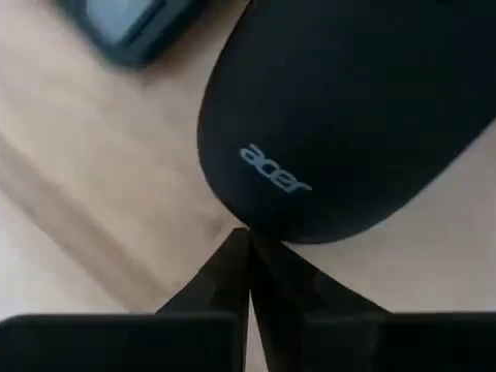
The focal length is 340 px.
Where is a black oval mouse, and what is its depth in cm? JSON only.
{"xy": [360, 86], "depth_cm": 6.8}
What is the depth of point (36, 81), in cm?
12.1
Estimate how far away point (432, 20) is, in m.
0.06
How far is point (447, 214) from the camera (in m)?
0.09
